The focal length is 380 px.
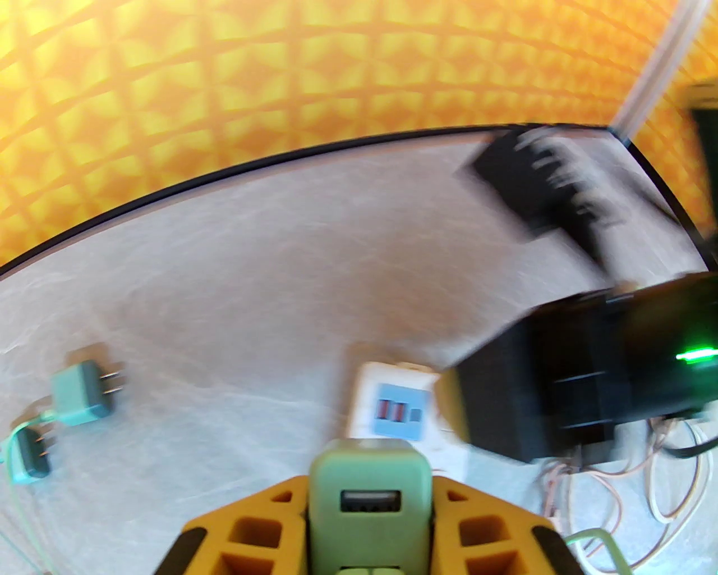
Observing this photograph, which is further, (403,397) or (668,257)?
(668,257)

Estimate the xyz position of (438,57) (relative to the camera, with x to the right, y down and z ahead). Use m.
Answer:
(0.084, -0.250, 0.319)

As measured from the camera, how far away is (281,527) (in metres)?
0.066

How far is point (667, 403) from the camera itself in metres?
0.092

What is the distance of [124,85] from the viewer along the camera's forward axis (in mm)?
219

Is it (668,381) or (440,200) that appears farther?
(440,200)

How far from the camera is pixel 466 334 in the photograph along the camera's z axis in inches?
11.49

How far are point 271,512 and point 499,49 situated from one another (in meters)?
0.450

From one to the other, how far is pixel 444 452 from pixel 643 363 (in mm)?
148

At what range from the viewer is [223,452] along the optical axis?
0.233m

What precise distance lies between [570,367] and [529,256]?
0.246m

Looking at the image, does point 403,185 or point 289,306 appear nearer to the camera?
point 289,306

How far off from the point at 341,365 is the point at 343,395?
2.3cm

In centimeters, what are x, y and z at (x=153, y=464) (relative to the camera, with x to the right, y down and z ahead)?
(-14.7, 11.8, 22.1)

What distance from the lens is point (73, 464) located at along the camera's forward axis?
20.5 cm

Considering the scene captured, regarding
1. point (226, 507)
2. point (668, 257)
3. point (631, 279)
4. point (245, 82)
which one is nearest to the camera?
point (226, 507)

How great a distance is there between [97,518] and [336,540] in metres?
0.258

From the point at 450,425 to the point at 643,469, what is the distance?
274 millimetres

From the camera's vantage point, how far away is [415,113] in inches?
15.09

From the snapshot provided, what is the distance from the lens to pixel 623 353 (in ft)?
0.345

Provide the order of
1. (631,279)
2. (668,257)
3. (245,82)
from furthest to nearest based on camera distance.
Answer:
(668,257) → (631,279) → (245,82)

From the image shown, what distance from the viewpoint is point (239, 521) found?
6.8 centimetres

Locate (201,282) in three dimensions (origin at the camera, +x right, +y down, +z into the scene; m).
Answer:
(-0.127, -0.015, 0.288)
